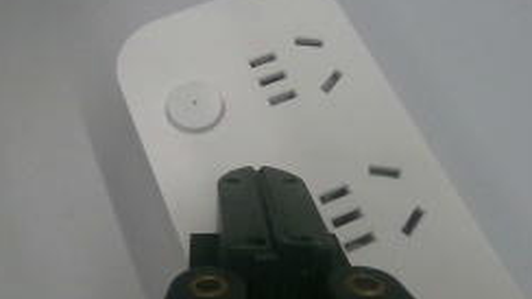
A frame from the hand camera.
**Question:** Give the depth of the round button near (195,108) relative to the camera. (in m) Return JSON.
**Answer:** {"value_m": 0.123}

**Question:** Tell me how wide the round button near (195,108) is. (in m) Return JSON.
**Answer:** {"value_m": 0.015}

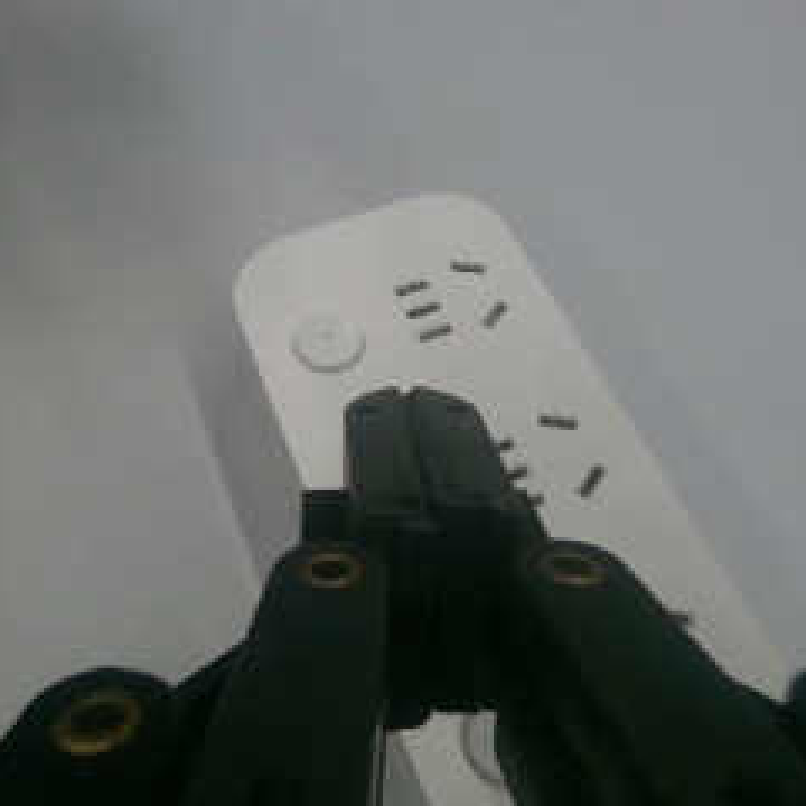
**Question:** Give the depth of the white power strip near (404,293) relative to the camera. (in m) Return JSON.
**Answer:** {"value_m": 0.165}

